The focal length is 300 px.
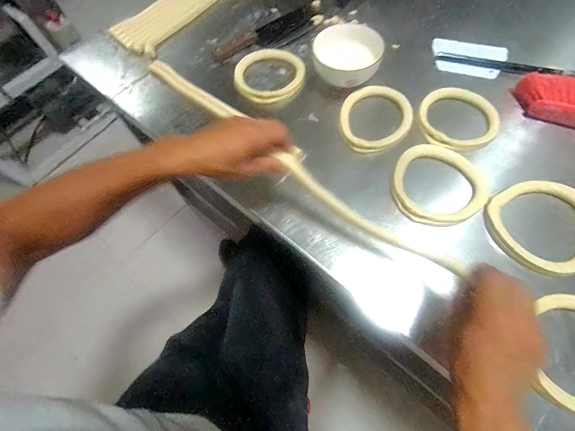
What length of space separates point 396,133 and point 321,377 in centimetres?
111.8

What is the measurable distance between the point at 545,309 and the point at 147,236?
1.469m

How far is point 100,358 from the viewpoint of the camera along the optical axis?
1337 millimetres

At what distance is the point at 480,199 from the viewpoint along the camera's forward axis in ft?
1.648

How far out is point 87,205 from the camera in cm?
37.0

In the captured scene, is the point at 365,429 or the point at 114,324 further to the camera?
the point at 114,324

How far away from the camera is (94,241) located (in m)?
1.390

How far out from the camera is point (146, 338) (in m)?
1.396

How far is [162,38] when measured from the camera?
77.4 centimetres

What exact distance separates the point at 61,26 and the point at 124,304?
134.2cm

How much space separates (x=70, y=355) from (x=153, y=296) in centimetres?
40.0

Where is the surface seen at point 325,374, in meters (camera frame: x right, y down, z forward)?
(0.163, 0.686, 1.290)

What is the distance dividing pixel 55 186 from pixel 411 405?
122.8 centimetres

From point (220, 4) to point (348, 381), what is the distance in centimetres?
140.8

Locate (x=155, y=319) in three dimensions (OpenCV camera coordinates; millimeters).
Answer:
(-630, 497, 1426)

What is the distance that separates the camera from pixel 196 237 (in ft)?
4.940

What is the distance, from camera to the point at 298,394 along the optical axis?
1.892 ft

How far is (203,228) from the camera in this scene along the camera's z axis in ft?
4.946

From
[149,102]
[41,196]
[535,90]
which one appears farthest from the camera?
[149,102]

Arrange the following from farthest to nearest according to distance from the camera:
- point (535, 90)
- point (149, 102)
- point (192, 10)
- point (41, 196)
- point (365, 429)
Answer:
point (365, 429)
point (192, 10)
point (149, 102)
point (535, 90)
point (41, 196)

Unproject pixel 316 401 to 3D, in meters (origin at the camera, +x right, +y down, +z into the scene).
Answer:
(0.121, 0.789, 1.267)

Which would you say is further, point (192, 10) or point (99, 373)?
point (99, 373)

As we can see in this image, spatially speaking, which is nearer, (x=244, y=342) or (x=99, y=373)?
(x=244, y=342)
